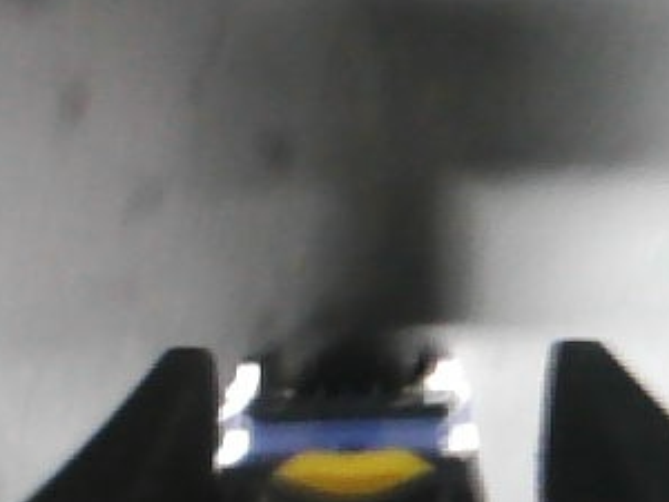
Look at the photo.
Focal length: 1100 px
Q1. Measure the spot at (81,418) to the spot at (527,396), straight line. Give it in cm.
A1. The distance is about 6.2 cm.

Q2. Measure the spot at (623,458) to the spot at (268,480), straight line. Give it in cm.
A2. The distance is about 3.9 cm.

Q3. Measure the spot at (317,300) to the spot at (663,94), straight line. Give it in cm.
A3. The distance is about 5.4 cm.

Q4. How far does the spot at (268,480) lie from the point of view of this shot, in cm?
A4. About 11.7 cm from the camera.

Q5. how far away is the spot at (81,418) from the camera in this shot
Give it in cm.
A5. That's 15.6 cm.

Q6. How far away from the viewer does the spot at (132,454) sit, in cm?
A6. Its depth is about 9.4 cm.

